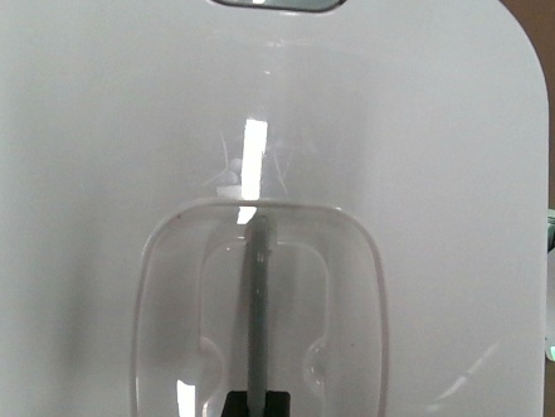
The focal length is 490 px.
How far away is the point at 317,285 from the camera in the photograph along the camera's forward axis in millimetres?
194

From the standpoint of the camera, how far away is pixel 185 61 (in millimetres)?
184

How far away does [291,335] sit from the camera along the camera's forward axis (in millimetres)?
192

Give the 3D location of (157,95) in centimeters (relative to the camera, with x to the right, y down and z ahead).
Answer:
(-4.4, -4.2, 18.5)

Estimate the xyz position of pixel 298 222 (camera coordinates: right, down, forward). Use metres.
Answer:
(0.009, 0.006, 0.194)

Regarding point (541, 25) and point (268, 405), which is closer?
point (268, 405)

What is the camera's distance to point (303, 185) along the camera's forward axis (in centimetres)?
19.3

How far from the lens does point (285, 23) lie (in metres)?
0.18

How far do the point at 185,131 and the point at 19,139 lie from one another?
0.189 ft

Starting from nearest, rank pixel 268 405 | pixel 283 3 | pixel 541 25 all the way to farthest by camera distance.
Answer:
1. pixel 268 405
2. pixel 283 3
3. pixel 541 25

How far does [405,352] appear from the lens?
19.3cm

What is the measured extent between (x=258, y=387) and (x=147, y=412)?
6.0cm

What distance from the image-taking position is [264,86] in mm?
188

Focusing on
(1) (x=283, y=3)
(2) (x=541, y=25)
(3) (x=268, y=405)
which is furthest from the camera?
(2) (x=541, y=25)

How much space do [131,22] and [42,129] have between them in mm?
50

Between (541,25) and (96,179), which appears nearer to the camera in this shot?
(96,179)

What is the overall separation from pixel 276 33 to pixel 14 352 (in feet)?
0.50

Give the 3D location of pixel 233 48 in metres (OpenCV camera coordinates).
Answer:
(-0.016, -0.059, 0.185)

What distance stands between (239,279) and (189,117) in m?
0.07

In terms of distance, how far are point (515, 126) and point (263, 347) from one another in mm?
126

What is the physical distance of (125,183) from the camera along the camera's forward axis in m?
0.19

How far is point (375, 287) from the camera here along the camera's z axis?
194 millimetres

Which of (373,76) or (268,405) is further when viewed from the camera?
(373,76)
